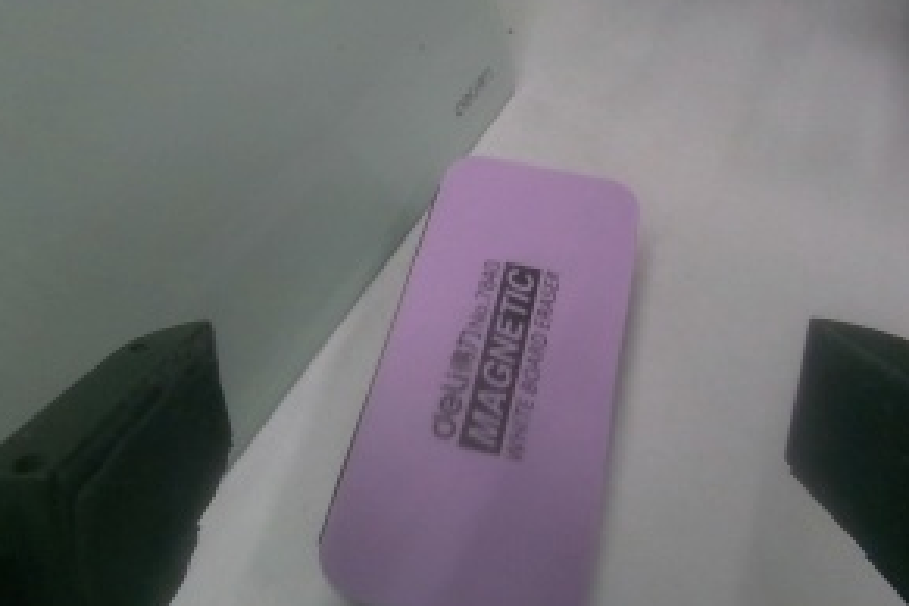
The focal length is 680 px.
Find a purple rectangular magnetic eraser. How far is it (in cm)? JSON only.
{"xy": [460, 532], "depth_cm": 13.0}
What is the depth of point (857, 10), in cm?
25.2
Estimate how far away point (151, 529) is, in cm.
7.2
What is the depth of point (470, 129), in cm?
21.6
